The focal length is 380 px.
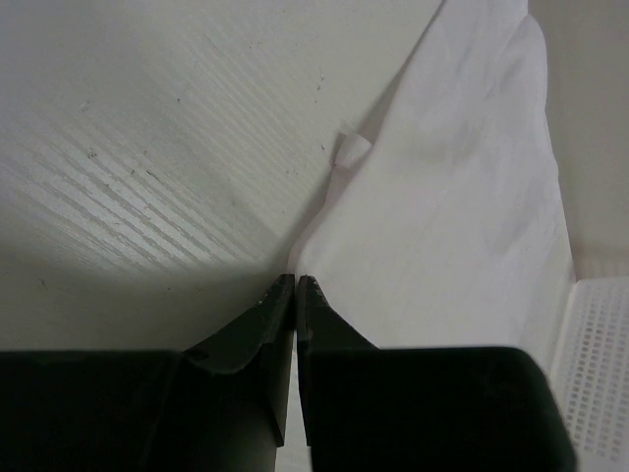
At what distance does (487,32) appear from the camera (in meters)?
0.264

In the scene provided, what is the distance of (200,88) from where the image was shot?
11.7 centimetres

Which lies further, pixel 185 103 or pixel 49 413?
pixel 185 103

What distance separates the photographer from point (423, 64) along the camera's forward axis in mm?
206

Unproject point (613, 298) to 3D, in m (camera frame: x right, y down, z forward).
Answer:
(0.470, 0.087, 0.581)

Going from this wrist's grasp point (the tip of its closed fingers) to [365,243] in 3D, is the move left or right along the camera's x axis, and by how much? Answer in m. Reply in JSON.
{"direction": "right", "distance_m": 0.032}

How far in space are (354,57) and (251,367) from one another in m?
0.147

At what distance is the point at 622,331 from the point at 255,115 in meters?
0.657

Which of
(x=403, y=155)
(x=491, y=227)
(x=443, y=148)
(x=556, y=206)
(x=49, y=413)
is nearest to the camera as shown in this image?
(x=49, y=413)

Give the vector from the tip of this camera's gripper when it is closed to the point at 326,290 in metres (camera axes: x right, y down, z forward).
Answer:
(0.013, 0.005, 0.016)

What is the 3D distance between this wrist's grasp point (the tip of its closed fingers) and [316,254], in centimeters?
1.7

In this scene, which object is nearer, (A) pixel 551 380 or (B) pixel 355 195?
(B) pixel 355 195

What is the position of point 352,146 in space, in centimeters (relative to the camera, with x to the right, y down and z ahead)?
(2.0, -4.2, 17.0)

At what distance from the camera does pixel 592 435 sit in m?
0.512

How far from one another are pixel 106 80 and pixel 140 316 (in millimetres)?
65

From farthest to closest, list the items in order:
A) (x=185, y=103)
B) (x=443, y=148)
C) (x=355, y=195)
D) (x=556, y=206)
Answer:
(x=556, y=206)
(x=443, y=148)
(x=355, y=195)
(x=185, y=103)

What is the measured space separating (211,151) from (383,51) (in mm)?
108

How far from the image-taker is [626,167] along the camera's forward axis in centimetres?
44.8

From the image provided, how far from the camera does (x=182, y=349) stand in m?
0.123

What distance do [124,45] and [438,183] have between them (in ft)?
0.592

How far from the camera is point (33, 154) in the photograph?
0.089 meters

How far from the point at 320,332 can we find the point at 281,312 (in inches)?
0.82

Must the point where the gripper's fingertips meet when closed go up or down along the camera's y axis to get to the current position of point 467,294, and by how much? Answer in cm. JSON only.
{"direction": "down", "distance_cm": 2.3}

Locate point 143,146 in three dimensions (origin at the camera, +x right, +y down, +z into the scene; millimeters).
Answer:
(-46, -27, 107)

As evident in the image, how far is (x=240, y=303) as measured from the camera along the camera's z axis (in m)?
0.138

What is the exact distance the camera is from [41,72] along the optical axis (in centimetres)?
8.8

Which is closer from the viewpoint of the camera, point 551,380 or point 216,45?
point 216,45
